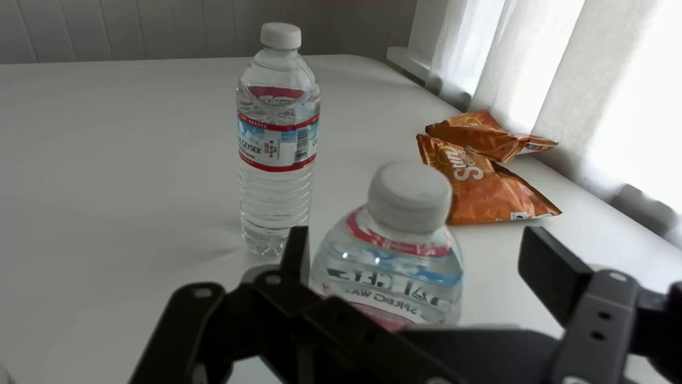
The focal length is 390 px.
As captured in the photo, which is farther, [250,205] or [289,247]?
[250,205]

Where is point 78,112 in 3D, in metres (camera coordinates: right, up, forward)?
(-0.368, 0.114, 0.541)

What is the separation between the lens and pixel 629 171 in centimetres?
52.2

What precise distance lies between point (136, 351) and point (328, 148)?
341mm

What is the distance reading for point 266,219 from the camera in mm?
336

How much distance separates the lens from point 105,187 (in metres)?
0.41

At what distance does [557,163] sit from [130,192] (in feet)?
1.94

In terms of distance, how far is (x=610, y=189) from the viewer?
0.55m

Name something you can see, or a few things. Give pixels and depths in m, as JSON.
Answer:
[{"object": "orange bag", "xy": [490, 194], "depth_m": 0.437}]

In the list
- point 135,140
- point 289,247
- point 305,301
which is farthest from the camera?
point 135,140

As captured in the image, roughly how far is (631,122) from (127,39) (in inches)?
38.14

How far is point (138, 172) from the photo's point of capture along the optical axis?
44.4 centimetres

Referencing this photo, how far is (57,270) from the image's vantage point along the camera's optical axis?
0.32 m

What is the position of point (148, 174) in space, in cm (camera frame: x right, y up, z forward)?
(-22.2, 2.4, 44.4)

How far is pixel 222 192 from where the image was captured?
1.419 ft

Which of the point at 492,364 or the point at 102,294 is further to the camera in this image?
the point at 102,294

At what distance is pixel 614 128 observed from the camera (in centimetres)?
52.9

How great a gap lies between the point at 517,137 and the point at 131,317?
497mm
